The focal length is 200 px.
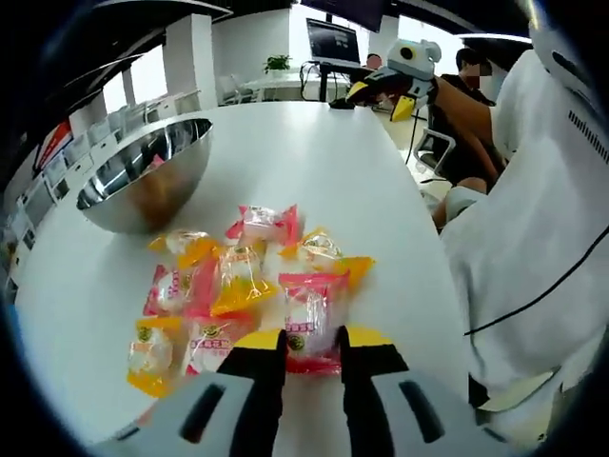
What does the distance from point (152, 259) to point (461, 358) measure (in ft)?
1.018

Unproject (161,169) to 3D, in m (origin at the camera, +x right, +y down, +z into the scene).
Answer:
(-0.122, -0.050, 0.123)

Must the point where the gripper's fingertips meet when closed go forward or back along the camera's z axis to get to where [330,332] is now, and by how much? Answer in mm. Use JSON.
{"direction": "back", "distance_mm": 25}

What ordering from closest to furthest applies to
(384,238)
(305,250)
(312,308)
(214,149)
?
(312,308)
(305,250)
(384,238)
(214,149)

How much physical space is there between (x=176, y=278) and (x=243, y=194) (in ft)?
0.455

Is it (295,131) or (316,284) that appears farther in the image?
(295,131)

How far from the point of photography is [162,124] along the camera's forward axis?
0.623 m

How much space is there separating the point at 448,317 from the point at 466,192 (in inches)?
17.07

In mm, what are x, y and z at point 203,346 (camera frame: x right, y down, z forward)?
(-68, 71, 96)

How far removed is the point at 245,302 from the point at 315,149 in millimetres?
283

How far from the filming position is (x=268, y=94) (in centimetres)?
195.0

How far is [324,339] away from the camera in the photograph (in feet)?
0.319

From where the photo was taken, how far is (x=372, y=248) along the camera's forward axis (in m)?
0.186

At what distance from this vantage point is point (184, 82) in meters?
2.456

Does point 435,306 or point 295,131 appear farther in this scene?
point 295,131

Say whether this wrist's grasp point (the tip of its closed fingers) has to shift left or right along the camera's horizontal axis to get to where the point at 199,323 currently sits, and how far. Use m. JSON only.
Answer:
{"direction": "left", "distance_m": 0.073}

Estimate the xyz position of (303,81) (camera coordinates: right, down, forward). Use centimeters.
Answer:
(-3.9, -64.8, 68.8)

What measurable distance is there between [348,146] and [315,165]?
0.106 meters

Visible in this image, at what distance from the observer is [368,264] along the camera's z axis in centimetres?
14.9

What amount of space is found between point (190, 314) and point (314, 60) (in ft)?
3.073

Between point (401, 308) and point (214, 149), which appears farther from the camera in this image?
point (214, 149)

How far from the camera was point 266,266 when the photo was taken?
16.9 cm

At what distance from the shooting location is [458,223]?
0.313 m

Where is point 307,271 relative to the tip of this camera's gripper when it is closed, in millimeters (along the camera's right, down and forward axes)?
(-1, -21, 22)

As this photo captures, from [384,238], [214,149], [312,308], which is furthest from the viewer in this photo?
[214,149]

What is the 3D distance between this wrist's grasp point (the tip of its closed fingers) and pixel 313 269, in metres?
0.031

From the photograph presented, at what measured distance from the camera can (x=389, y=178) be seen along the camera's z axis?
27.4 centimetres
